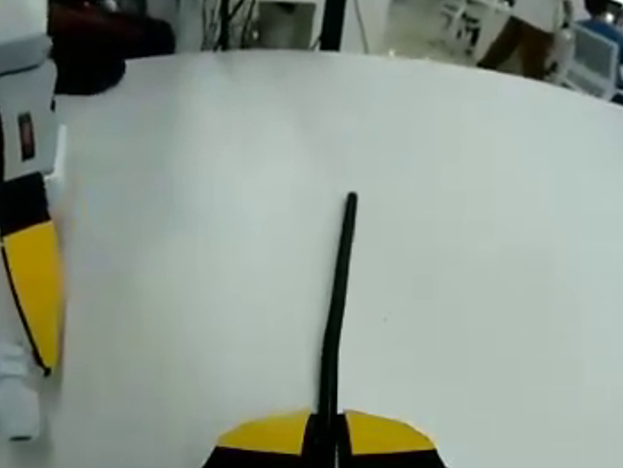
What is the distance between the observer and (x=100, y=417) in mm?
110

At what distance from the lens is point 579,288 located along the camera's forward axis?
0.19m

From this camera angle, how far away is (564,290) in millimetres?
186

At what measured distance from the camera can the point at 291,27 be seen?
1.83 m

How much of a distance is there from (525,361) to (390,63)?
0.41 m

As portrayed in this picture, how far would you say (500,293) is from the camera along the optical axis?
0.587ft

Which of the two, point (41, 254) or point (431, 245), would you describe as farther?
point (431, 245)

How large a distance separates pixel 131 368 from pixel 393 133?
0.832 feet

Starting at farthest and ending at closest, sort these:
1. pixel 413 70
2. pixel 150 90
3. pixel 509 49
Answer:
1. pixel 509 49
2. pixel 413 70
3. pixel 150 90

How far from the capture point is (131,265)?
16.5 cm

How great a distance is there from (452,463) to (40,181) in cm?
18.6

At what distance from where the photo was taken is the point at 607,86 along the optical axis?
1854 millimetres

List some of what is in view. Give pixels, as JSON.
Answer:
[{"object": "black cable", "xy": [341, 270]}]

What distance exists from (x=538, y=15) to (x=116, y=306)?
11.808 feet

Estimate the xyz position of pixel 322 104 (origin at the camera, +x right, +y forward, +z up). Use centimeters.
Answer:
(0.9, 31.8, 11.3)

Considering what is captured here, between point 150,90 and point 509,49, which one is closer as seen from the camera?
point 150,90

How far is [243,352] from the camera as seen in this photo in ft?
0.46

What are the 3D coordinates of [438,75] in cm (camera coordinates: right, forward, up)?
(16.3, 43.9, 20.3)
